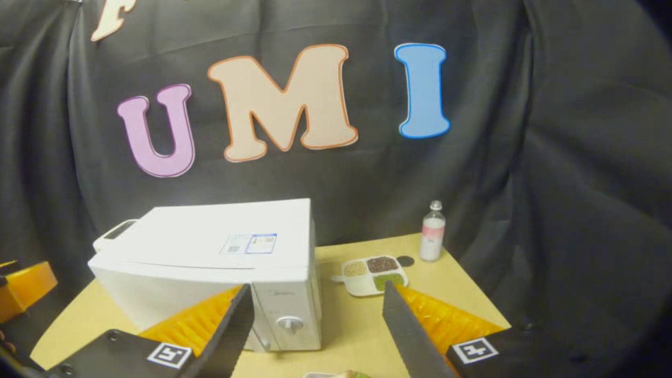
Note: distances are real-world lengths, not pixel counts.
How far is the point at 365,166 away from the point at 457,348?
2.119 ft

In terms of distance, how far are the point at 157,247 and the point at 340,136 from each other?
518 millimetres

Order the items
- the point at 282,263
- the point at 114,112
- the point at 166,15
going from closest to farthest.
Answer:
the point at 282,263
the point at 166,15
the point at 114,112

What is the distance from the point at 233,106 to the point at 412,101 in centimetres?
46.8

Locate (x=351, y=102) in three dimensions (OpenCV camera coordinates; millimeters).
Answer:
(42, -247, 629)

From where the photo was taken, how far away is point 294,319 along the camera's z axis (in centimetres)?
34.8

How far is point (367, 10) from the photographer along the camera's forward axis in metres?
0.530

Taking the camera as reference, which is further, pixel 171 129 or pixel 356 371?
pixel 171 129

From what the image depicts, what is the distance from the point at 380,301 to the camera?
0.534 metres

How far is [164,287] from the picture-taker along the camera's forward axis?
313mm

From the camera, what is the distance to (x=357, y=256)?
71.5 centimetres

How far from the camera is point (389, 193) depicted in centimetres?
74.2

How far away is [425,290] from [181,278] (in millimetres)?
508

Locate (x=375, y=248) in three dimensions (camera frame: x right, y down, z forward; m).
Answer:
(0.117, 0.198, 0.748)

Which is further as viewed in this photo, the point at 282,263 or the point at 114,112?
the point at 114,112

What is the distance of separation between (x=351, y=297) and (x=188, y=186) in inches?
22.07

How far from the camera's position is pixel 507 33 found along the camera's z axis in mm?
525

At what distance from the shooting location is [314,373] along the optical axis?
0.347m

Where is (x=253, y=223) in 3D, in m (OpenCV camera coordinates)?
(-0.155, 0.076, 0.471)

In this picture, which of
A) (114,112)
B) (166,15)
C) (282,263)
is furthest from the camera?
(114,112)

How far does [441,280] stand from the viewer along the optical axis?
57.2 centimetres

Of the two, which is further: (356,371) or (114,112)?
(114,112)

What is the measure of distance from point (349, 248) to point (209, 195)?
45.0 cm
